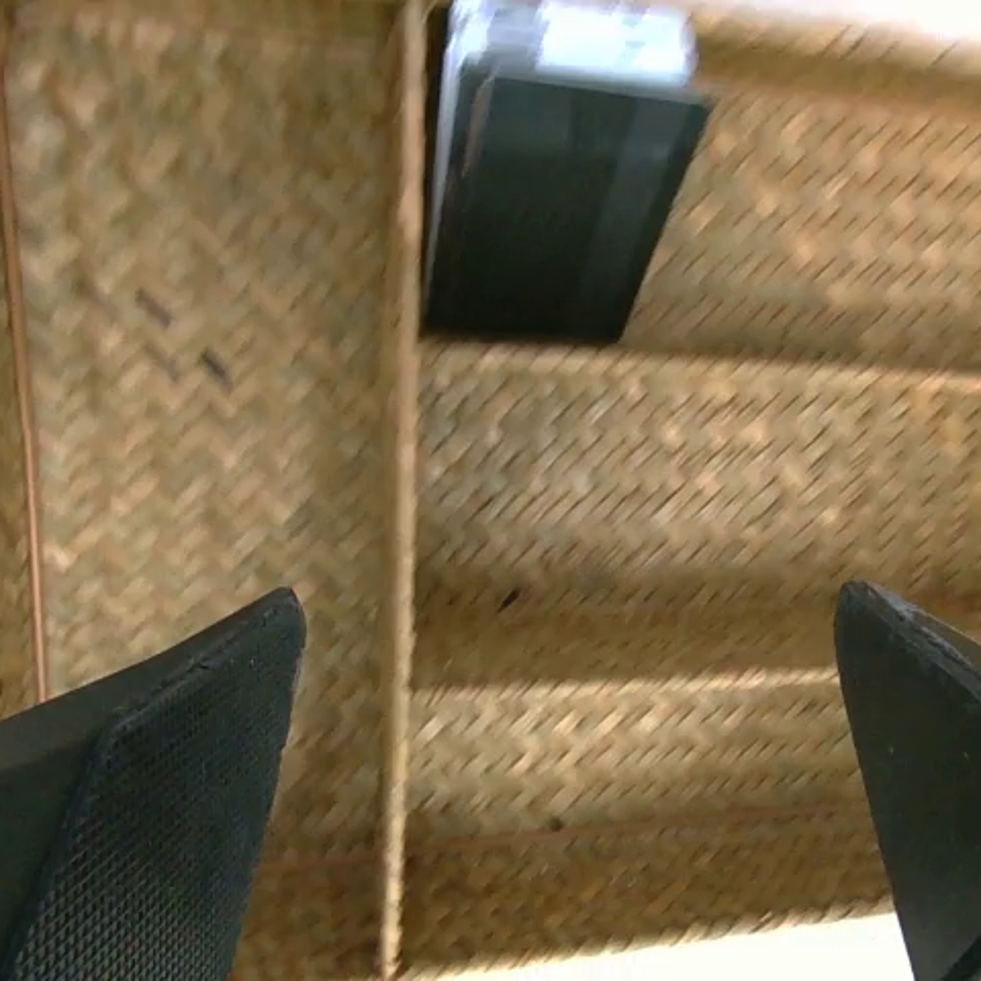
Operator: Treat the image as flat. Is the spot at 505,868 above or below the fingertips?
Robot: Below.
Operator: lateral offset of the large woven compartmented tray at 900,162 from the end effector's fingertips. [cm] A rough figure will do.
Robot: Right: 11 cm.
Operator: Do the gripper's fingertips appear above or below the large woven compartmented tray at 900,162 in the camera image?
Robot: Below.
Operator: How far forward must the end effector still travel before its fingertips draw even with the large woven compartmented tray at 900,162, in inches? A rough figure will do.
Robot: 7 in.
